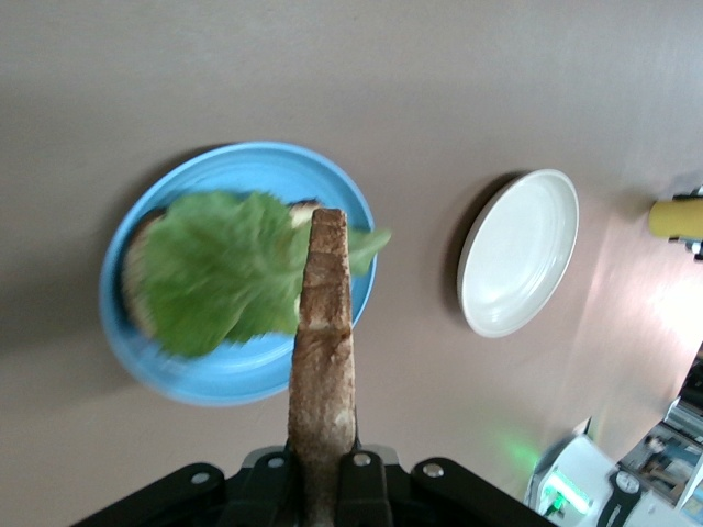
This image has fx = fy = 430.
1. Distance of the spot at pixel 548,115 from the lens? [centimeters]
45.6 centimeters
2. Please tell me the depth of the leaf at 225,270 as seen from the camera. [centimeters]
27.4 centimeters
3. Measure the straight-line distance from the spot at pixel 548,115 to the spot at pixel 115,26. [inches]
16.1 inches
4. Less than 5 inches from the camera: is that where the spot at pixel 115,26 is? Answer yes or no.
no
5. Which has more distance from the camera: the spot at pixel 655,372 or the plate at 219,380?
the spot at pixel 655,372
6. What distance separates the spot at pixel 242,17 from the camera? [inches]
10.2 inches
